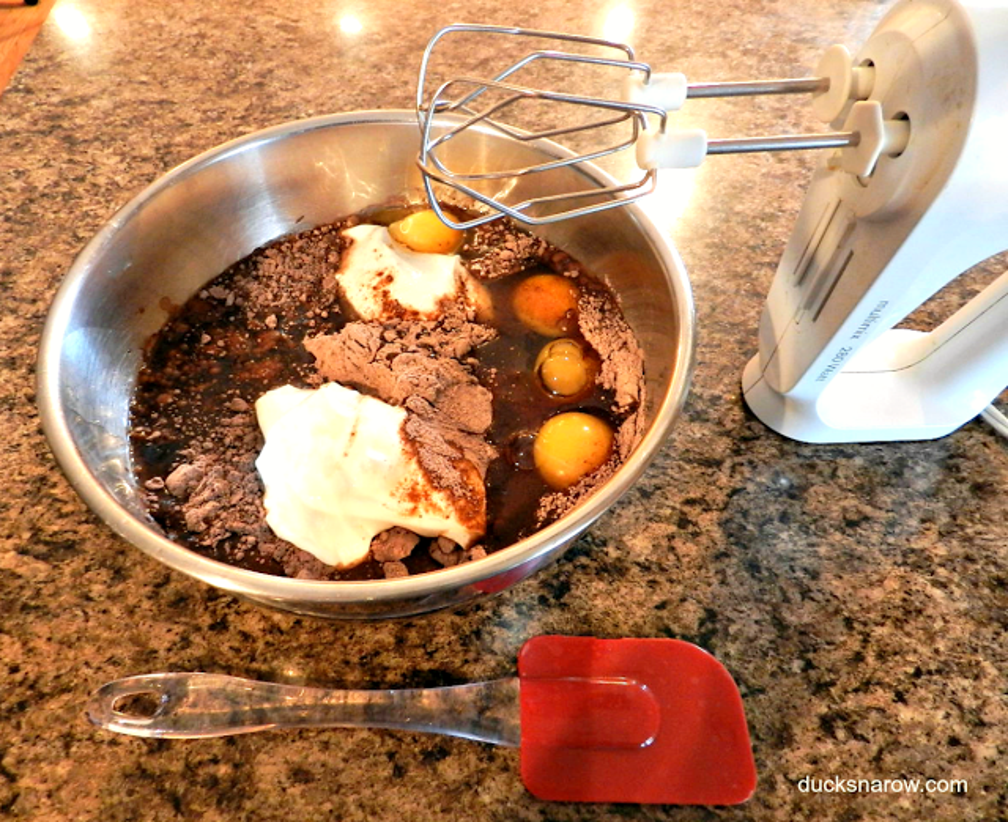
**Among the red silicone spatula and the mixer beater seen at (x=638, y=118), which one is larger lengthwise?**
The red silicone spatula is physically larger.

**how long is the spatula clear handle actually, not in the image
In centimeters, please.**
Approximately 16.1 cm.

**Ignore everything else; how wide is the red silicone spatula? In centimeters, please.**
Around 5.5 cm across.

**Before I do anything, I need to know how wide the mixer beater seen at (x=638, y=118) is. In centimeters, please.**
Close to 5.6 cm.

